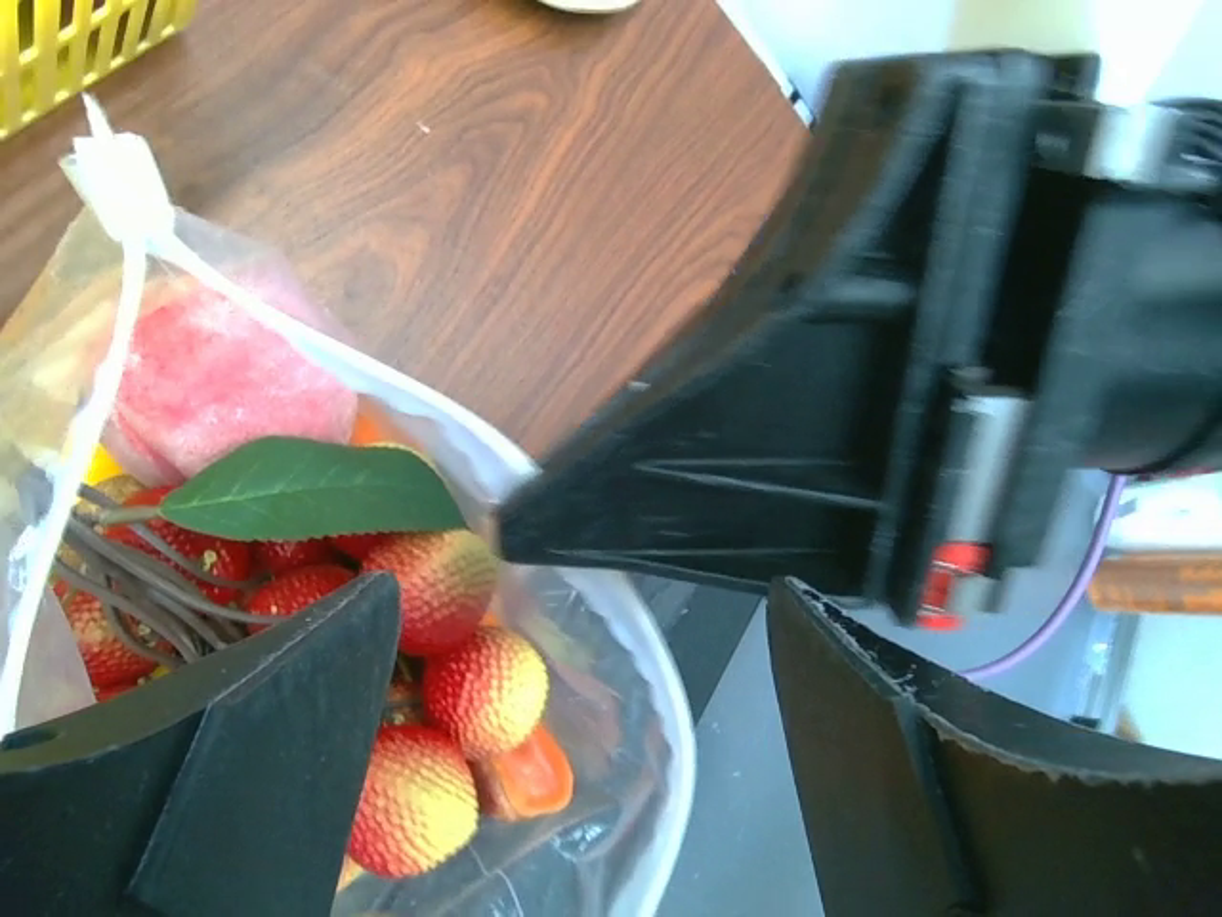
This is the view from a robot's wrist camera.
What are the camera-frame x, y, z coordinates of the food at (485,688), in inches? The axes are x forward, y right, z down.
(8.0, -1.5, 2.4)

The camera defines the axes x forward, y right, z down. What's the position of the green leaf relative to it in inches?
(7.6, -3.5, 0.2)

